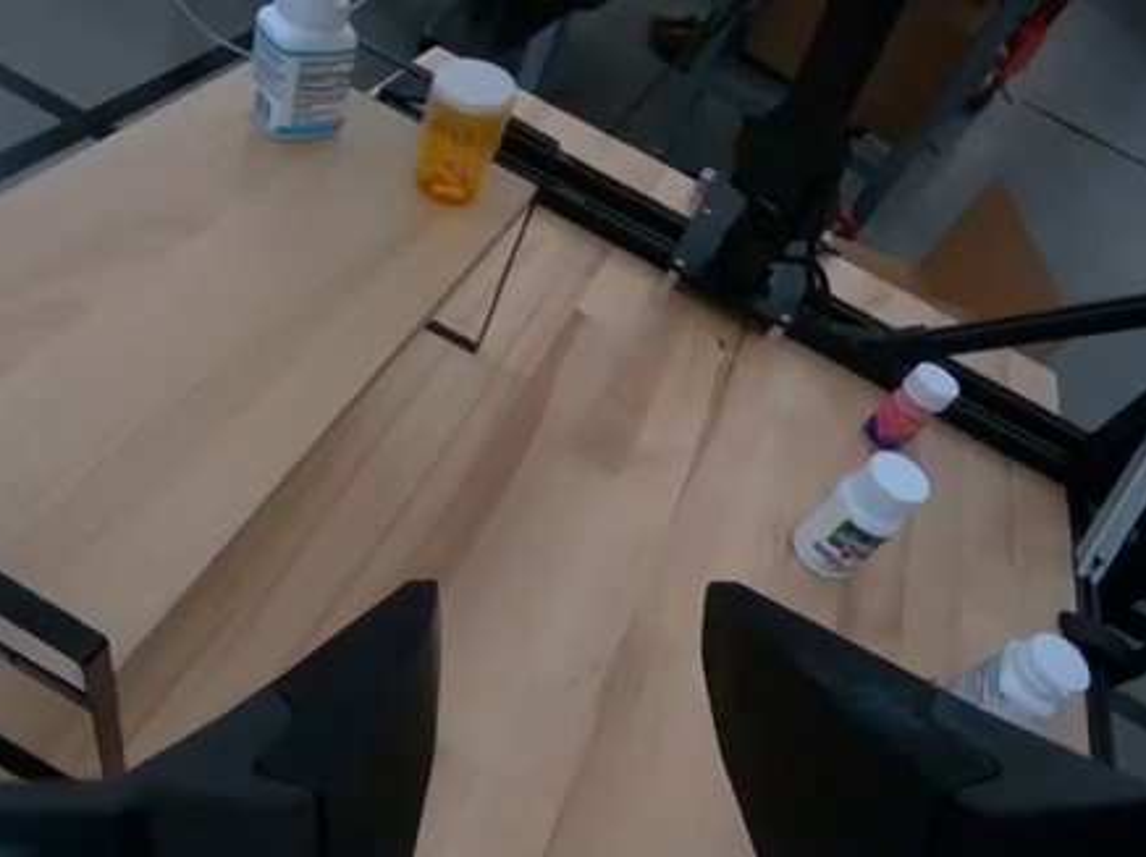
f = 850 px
The longest side of the orange pill bottle is approximately 0.077 metres.
The orange pill bottle has a width of 0.042 metres.
